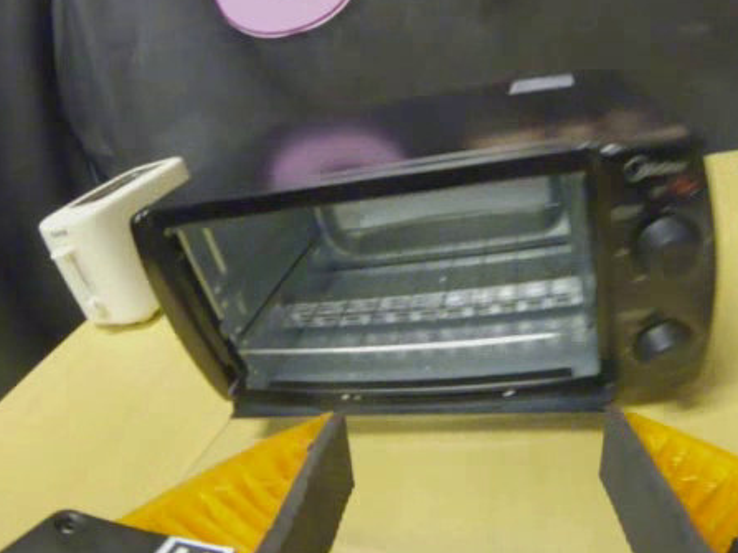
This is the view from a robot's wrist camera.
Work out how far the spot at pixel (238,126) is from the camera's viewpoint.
83.4 cm
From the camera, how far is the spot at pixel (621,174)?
22.6 cm
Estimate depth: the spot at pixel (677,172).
21.6 cm
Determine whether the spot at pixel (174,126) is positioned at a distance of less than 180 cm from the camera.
Yep
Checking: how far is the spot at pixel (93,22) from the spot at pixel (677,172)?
100.7 cm
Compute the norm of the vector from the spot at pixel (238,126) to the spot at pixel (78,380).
51.6 cm
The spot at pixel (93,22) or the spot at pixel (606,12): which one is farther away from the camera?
The spot at pixel (93,22)
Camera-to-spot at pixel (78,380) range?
55.7 cm
